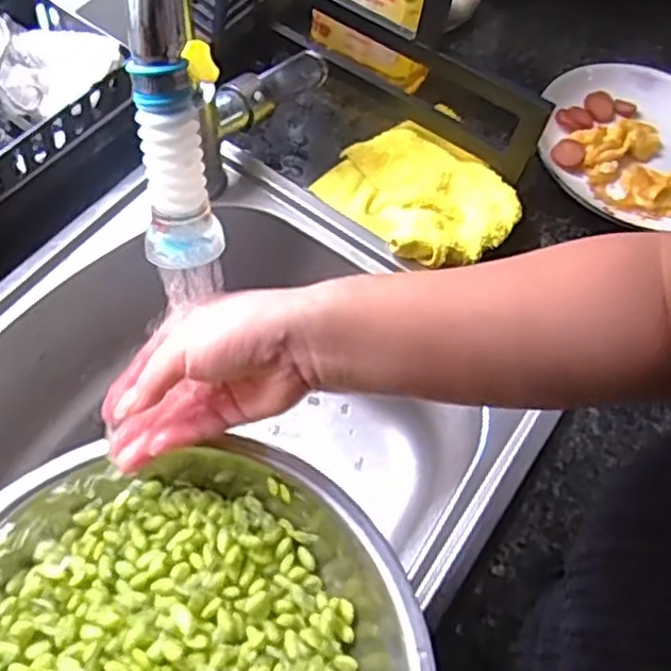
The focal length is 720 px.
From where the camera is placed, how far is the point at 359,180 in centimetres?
62.8

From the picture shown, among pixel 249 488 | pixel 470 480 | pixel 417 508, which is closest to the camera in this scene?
pixel 249 488

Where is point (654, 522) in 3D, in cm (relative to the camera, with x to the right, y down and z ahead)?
(11.6, 6.6, 28.1)

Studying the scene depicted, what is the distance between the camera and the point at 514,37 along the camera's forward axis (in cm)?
73.5

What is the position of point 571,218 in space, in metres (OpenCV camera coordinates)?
(0.206, -0.106, 0.634)

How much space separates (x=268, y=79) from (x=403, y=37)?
0.117 meters

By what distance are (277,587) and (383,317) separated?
170mm

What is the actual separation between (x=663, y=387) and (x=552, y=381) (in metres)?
0.054

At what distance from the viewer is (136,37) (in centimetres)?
30.3

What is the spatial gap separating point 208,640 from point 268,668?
0.034 meters

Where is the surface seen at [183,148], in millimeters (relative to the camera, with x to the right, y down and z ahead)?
(-72, -90, 329)

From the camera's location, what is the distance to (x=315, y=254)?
2.012 feet

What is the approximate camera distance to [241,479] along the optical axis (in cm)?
44.6

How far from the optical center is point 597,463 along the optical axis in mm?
545

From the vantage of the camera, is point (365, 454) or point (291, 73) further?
point (365, 454)

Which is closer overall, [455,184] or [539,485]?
[539,485]

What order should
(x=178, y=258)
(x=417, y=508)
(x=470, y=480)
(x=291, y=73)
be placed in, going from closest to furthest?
(x=178, y=258) < (x=470, y=480) < (x=291, y=73) < (x=417, y=508)

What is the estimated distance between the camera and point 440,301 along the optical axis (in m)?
0.363

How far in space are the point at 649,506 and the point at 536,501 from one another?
248 millimetres

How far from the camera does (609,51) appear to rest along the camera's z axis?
75.8 cm

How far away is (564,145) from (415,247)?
0.186 m

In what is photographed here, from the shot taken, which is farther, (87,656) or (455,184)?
(455,184)

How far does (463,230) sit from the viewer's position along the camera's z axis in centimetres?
60.4
